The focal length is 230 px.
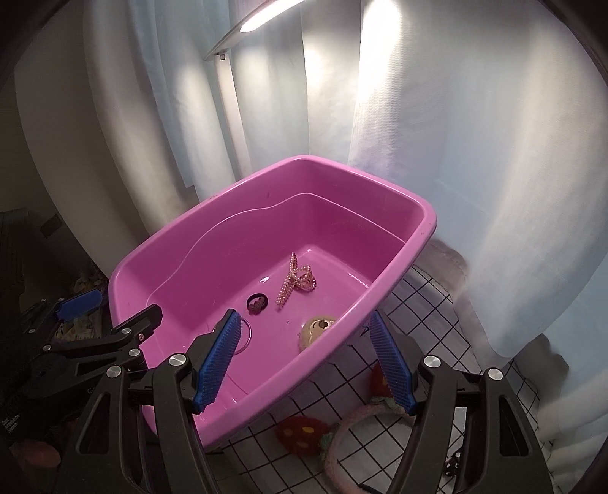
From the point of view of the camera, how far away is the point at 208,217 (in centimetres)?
30.4

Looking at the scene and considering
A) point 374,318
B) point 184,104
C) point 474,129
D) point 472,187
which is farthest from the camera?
point 184,104

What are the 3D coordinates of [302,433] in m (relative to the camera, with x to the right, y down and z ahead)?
(-0.004, 0.211, 0.227)

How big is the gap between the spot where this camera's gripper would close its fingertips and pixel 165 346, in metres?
0.231

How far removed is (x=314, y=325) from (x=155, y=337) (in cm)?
21.4

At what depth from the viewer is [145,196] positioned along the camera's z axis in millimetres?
368

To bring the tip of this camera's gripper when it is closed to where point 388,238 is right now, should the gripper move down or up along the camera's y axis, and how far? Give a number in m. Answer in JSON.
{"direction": "up", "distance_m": 0.066}

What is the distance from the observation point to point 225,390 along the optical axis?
29.7 cm

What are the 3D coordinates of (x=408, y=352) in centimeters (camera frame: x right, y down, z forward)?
(4.1, 3.6, 8.1)

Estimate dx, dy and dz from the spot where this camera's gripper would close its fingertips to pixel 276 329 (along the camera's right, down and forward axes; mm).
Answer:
(-48, 76, 234)

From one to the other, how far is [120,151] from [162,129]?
0.117 m

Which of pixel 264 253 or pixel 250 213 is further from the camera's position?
pixel 264 253

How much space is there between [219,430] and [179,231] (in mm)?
249

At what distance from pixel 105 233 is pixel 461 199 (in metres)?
0.705

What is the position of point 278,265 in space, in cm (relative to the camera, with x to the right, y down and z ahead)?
(-5.2, 1.2, 44.2)

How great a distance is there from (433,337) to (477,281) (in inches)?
4.57

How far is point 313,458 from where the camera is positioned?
226 mm

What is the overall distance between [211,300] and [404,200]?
0.330m

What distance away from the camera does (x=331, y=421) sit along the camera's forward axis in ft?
0.855

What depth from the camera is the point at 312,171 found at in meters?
0.357

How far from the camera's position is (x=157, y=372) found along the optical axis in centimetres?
6.3

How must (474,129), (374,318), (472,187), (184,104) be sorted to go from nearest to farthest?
(374,318), (474,129), (472,187), (184,104)

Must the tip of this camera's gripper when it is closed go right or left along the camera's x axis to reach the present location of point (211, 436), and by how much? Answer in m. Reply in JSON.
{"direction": "left", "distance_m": 0.063}

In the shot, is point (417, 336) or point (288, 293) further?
point (288, 293)

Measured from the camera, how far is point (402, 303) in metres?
0.371

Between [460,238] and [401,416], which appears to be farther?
[460,238]

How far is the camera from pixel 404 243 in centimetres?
29.6
